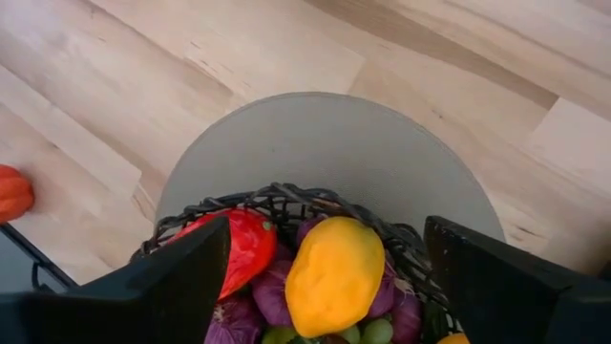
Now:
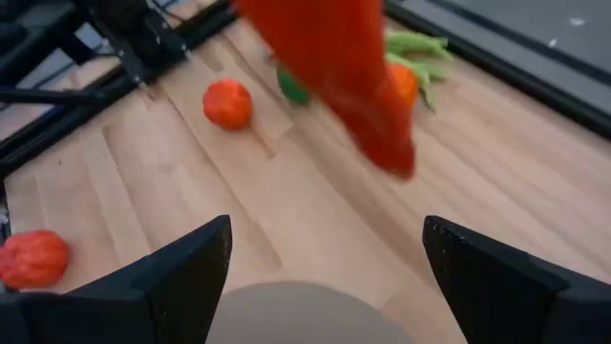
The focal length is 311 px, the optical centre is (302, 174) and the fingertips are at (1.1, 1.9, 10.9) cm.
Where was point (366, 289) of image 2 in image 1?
[328, 78]
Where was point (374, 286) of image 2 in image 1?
[334, 71]
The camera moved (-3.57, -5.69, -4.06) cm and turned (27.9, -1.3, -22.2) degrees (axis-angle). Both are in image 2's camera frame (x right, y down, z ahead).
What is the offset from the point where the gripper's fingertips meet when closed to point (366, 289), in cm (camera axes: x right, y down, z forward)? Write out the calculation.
Same point in image 1: (328, 78)
Lens distortion: small
Without the rotation = (328, 78) rotated by (-27.9, 1.3, 22.2) degrees = (339, 247)
Disparity in y = 247 - 289 = -42 px
Pixels from centre = 247 - 174 = 73 px
Depth = (focal length × move down - pixels from centre × move ahead) / disparity = (311 × (-5.69) - 73 × (-4.06)) / (-42) = (-1769.59 - (-296.38)) / (-42) = -1473.21 / (-42) = 35.1 cm
Right of the camera = (x - centre x) × depth / focal length = (366 - 302) × 35.1 / 311 = 7.2 cm
Down from the camera = (y - centre y) × depth / focal length = (289 - 174) × 35.1 / 311 = 13.0 cm
From the fingertips = (right, down, depth) - fingertips = (7.2, 13.0, 35.1) - (1.1, 1.9, 10.9) = (6.1, 11.1, 24.2) cm
Would the fingertips close on that exact spot? no
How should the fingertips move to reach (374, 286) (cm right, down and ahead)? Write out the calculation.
Same point in image 1: (334, 71)
Lens distortion: small
Without the rotation = (334, 71) rotated by (-27.9, 1.3, 22.2) degrees = (347, 243)
Disparity in y = 243 - 286 = -43 px
Pixels from centre = 243 - 174 = 69 px
Depth = (focal length × move down - pixels from centre × move ahead) / disparity = (311 × (-5.69) - 69 × (-4.06)) / (-43) = (-1769.59 - (-280.14)) / (-43) = -1489.45 / (-43) = 34.6 cm
Right of the camera = (x - centre x) × depth / focal length = (374 - 302) × 34.6 / 311 = 8.0 cm
Down from the camera = (y - centre y) × depth / focal length = (286 - 174) × 34.6 / 311 = 12.5 cm
From the fingertips = (right, down, depth) - fingertips = (8.0, 12.5, 34.6) - (1.1, 1.9, 10.9) = (6.9, 10.6, 23.7) cm
Would the fingertips close on that exact spot? no
